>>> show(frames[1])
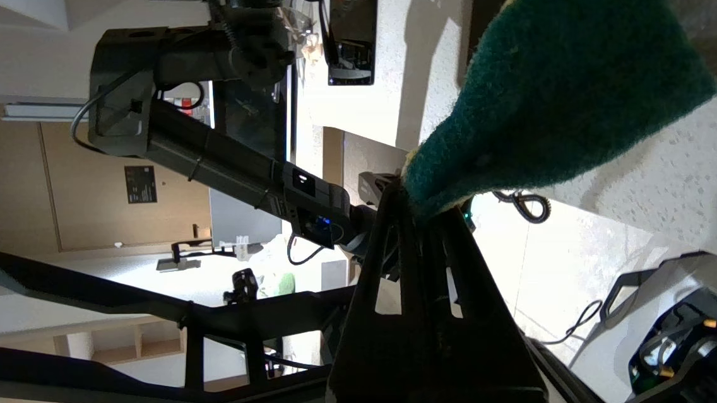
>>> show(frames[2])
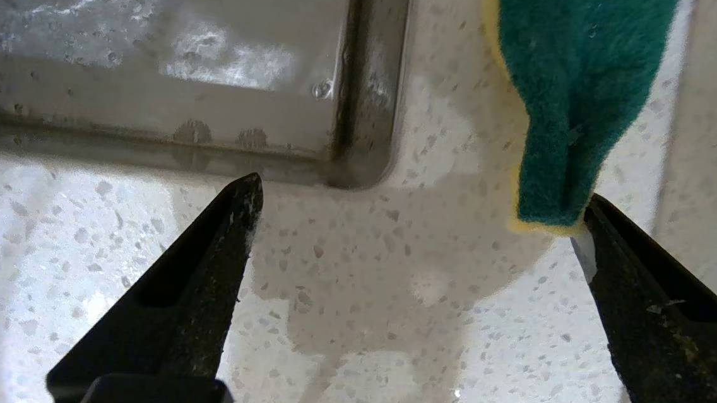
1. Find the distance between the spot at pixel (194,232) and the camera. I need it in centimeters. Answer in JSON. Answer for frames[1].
{"value_cm": 349.8}
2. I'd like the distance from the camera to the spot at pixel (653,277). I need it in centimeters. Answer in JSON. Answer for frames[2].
{"value_cm": 8.2}
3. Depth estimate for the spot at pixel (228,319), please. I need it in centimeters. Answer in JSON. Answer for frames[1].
{"value_cm": 32.0}
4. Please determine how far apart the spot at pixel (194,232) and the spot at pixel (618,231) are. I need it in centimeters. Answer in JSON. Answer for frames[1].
{"value_cm": 315.5}
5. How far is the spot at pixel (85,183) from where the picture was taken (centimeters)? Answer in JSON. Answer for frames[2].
{"value_cm": 13.1}
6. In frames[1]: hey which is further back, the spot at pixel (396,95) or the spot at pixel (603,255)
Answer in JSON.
{"value": "spot at pixel (603,255)"}
